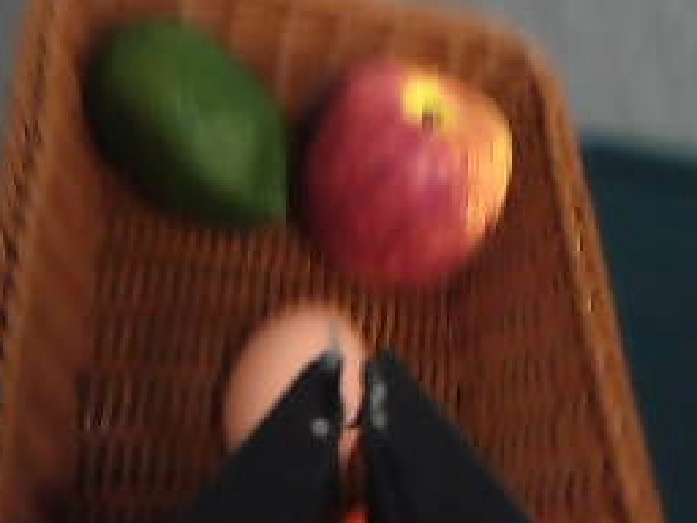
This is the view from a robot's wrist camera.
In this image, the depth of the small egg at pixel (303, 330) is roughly 37.9 centimetres.
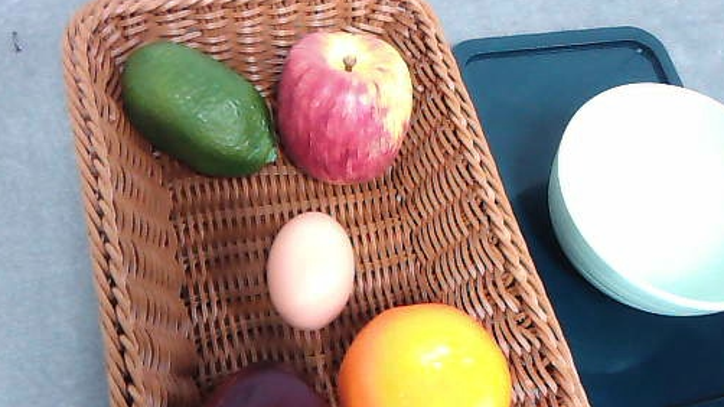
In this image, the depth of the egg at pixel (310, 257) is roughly 31.3 centimetres.
